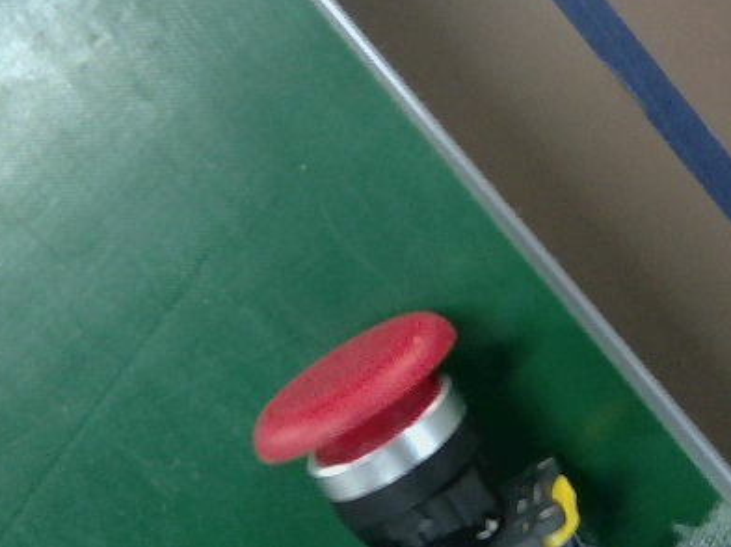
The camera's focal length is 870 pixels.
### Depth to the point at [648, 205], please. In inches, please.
8.6 inches.

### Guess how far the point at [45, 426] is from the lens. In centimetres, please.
17.4 centimetres.

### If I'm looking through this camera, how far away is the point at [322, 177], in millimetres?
160 millimetres.

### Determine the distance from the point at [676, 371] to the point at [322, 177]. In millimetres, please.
117 millimetres.

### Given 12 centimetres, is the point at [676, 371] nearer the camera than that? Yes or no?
No.

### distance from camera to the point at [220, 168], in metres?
0.163 metres.

